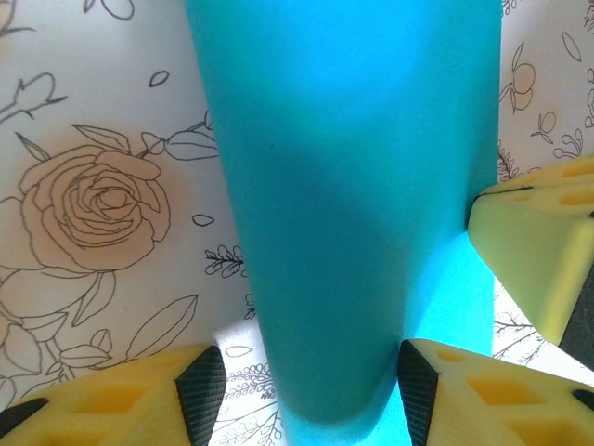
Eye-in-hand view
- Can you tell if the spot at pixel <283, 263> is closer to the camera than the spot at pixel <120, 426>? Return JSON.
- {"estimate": false}
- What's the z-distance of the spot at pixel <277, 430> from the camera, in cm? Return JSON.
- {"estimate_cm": 10.8}
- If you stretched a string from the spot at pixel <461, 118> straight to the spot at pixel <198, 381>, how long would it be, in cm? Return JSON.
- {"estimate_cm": 9.4}
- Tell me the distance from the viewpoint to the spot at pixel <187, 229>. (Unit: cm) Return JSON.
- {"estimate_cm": 8.0}
